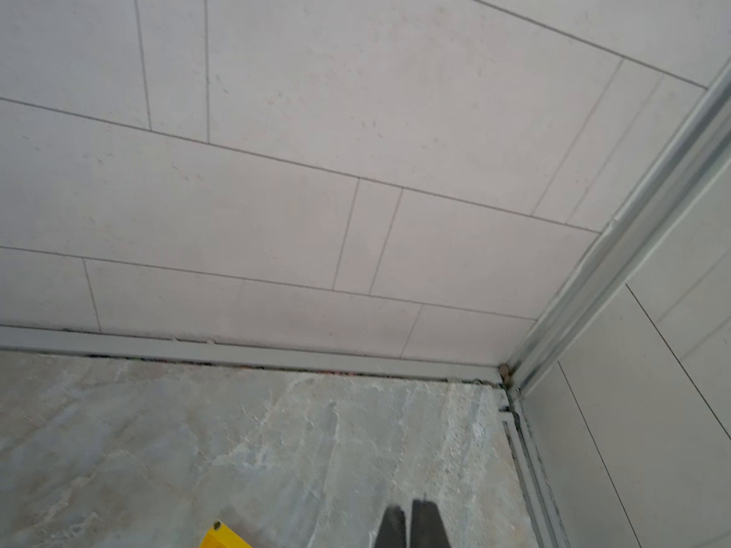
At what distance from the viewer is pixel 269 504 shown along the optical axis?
0.344 meters

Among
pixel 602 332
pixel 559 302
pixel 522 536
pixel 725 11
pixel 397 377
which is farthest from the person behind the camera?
pixel 397 377

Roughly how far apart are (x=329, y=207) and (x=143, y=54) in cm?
15.2

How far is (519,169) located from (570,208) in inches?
2.81

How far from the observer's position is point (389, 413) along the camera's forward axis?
0.423 meters

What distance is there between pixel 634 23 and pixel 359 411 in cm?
37.5

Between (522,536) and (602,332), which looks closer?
(522,536)

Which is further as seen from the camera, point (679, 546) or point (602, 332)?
point (602, 332)

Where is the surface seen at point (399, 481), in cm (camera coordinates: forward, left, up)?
(37.6, -3.3, -17.9)

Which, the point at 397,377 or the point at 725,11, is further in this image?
the point at 397,377

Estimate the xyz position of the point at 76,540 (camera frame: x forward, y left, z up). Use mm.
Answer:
(305, 198, -173)

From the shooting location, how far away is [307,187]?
34.3cm

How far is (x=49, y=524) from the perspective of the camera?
1.014 feet

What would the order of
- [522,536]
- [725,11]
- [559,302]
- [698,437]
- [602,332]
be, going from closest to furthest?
1. [725,11]
2. [698,437]
3. [522,536]
4. [602,332]
5. [559,302]

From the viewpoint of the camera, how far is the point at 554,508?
15.91 inches

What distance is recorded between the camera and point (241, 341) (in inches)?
18.06

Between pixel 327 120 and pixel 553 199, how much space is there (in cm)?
20.6

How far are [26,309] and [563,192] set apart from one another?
493 millimetres

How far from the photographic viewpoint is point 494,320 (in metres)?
0.464

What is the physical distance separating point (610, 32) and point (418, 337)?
32.1 centimetres

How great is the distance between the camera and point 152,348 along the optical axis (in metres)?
0.428

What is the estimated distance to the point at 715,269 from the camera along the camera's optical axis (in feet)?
0.971

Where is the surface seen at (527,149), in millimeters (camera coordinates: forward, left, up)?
(324, -132, 93)
